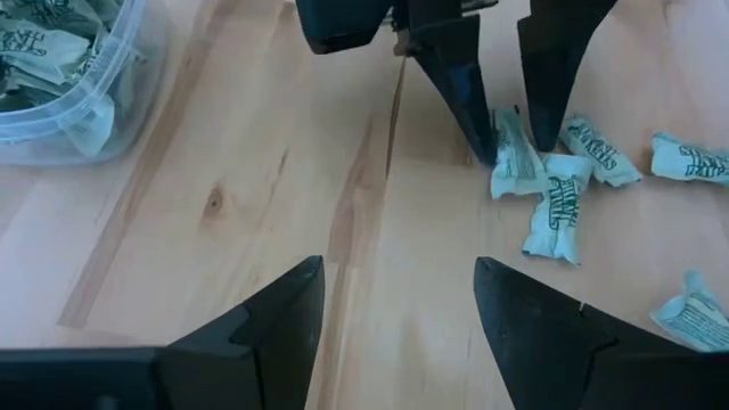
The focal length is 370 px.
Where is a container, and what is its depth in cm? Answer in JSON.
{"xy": [41, 129], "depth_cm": 15.1}
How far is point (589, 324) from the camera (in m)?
0.066
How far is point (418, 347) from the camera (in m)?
0.157
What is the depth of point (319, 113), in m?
0.209
